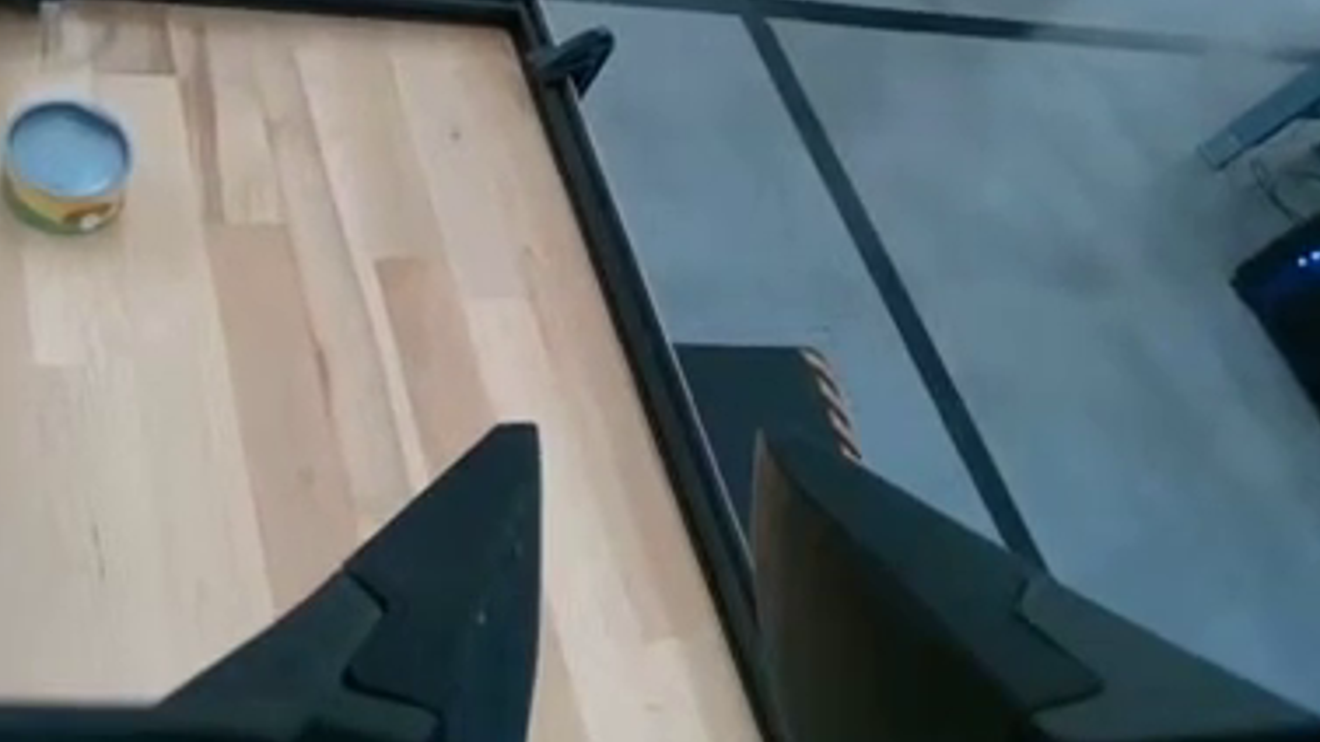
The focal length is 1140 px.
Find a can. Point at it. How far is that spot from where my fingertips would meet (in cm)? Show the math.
Where the fingertips would meet: at (634, 483), depth ≈ 10.9 cm
Can: at (71, 159), depth ≈ 58.2 cm
Forward = object depth - fingertip depth = 58.2 - 10.9 = 47.3 cm
Right of the fingertips ≈ -24.3 cm
Down from the fingertips ≈ -8.6 cm
Distance = sqrt(forward^2 + right^2 + down^2) = sqrt(47.3^2 + (-24.3)^2 + (-8.6)^2) = 53.9 cm
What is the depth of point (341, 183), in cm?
68.3
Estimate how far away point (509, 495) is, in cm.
8.8
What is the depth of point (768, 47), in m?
2.44
